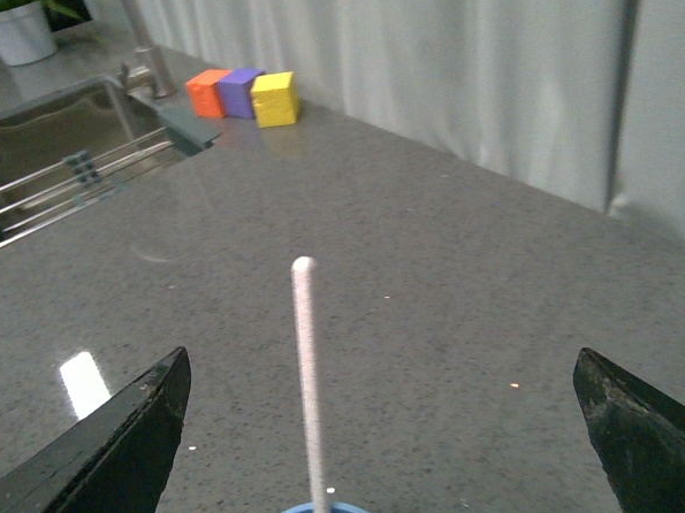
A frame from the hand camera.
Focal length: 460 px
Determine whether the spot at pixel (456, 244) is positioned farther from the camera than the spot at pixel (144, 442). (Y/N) Y
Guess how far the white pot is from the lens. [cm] about 123.7 cm
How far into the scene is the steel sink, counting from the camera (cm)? about 97.4 cm
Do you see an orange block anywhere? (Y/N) Y
